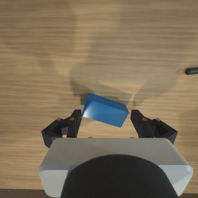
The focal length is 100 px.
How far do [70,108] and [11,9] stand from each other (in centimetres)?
13.4

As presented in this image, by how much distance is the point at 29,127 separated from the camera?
0.582 feet

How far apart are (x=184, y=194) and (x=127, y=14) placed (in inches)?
115.62

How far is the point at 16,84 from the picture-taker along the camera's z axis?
146mm

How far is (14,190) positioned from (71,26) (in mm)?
2961

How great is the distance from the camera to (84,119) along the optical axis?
0.553ft

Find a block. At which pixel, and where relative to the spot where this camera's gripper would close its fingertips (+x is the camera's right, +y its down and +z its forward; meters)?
[105,110], offset (-0.002, -0.007, -0.008)

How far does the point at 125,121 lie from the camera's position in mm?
169

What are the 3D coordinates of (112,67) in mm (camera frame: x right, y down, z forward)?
(18, -42, 134)

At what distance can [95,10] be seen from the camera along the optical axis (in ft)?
0.363

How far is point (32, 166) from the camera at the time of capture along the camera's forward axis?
0.724 feet

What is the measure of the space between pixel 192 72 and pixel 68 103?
0.174m

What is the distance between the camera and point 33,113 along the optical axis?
0.166 m

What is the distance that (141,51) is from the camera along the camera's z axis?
0.126 m

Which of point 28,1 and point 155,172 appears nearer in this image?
point 155,172

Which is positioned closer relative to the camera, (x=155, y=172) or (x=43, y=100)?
(x=155, y=172)

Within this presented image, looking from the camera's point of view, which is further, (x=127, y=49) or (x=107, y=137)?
(x=107, y=137)

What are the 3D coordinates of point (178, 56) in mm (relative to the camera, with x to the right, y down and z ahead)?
(101, -54, 127)
